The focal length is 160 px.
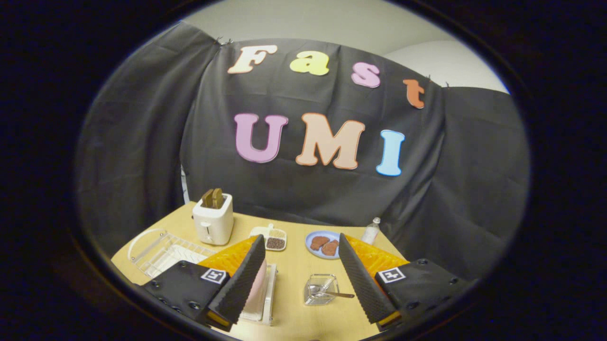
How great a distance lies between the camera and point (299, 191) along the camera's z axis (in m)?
0.90

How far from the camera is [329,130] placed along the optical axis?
82.5cm

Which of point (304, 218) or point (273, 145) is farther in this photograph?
point (304, 218)

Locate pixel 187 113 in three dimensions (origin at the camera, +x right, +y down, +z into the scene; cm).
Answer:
(-82.5, -50.6, 75.0)

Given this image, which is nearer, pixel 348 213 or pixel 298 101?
pixel 298 101

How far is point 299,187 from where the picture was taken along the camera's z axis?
89.7 cm

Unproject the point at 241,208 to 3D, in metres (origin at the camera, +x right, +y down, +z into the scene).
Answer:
(-0.421, 0.237, 0.926)

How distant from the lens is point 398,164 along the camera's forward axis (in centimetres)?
86.1

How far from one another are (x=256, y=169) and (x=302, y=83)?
0.66m

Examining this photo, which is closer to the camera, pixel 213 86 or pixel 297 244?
pixel 297 244

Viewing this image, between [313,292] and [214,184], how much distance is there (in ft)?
2.95

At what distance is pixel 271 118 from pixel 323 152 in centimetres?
37.2

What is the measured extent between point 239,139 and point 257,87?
1.292 ft

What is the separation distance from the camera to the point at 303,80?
29.72 inches

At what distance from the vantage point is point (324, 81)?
755 mm

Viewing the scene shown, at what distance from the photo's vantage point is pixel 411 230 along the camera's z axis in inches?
35.99

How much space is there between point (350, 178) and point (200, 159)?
0.97 meters

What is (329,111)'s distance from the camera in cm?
80.9

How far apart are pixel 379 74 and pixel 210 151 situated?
1271mm

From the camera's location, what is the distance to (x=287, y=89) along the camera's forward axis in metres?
0.77

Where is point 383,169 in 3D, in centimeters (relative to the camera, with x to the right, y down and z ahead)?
(47.2, -4.9, 86.8)
